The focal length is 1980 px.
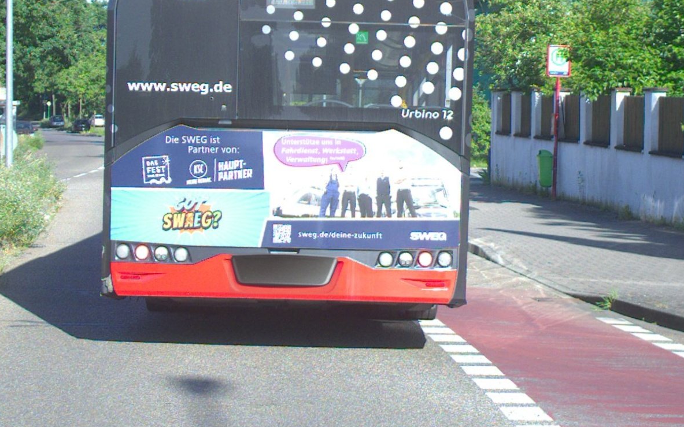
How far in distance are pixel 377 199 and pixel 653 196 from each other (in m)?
20.3

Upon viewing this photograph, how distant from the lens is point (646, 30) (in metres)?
35.1

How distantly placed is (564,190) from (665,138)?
8698 millimetres

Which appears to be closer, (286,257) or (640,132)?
(286,257)

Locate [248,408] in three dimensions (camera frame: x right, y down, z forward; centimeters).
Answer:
(-53, 110, 1128)

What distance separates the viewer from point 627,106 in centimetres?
3538

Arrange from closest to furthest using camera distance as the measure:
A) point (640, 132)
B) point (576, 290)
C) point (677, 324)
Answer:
point (677, 324) < point (576, 290) < point (640, 132)

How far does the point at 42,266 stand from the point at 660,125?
47.3 feet

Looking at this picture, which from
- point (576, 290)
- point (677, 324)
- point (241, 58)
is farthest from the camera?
point (576, 290)

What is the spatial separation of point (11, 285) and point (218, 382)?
6776 mm

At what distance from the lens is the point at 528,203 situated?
37.1 meters

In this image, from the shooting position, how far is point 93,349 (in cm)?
1396

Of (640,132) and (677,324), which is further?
(640,132)

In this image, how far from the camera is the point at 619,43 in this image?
34.6m

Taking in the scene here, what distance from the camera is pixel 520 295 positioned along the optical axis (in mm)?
19948

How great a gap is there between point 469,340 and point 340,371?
8.16 feet

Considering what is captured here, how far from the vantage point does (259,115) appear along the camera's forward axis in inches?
522

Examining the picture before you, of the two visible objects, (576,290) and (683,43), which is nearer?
(576,290)

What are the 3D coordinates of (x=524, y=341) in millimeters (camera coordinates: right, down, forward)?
(1429, 995, 15613)

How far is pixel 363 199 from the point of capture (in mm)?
13285

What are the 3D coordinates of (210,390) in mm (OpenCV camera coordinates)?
(-805, 1081, 12170)

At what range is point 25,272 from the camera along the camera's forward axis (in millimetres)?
20563

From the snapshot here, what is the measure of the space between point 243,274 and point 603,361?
2.79 metres
